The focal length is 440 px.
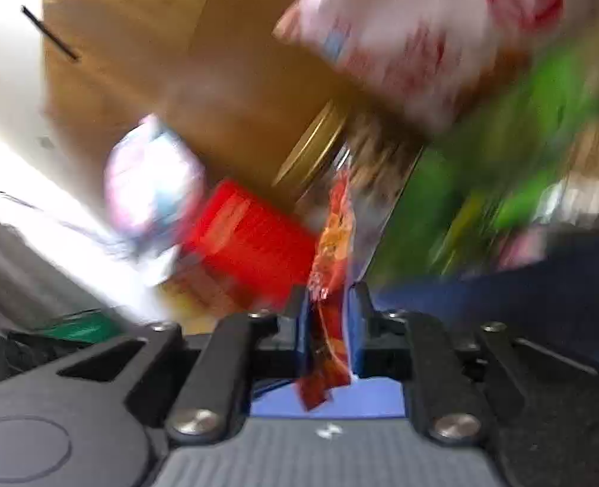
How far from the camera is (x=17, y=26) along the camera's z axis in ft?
1.666

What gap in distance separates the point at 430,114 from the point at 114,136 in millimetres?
509

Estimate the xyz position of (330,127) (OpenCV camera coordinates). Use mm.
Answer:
(26, -98, 366)

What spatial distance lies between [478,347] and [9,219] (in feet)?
3.417

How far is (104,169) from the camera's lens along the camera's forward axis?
0.733 metres

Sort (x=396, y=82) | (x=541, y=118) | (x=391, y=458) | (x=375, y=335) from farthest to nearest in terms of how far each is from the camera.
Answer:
(x=396, y=82)
(x=541, y=118)
(x=375, y=335)
(x=391, y=458)

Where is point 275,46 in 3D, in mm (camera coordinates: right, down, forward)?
(-24, -182, 383)

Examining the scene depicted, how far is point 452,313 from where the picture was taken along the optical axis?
213mm

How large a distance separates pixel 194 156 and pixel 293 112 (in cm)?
18.8

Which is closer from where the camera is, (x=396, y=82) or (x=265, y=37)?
(x=396, y=82)

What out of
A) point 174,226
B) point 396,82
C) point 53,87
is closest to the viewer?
point 396,82

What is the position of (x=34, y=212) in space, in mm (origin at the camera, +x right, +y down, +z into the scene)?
(-609, -54, 885)

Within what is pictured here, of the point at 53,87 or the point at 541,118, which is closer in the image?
the point at 541,118

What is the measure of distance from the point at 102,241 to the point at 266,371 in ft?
3.134

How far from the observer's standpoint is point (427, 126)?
31.2cm

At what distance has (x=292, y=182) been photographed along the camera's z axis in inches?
15.41

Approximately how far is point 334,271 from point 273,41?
1.001ft

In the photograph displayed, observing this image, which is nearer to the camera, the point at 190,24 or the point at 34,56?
the point at 190,24

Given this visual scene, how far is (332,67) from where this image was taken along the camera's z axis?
0.378 metres

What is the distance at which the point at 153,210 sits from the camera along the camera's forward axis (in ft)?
1.625

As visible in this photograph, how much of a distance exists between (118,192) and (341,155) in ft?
0.959

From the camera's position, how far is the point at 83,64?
0.518m

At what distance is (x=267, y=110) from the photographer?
1.512 feet
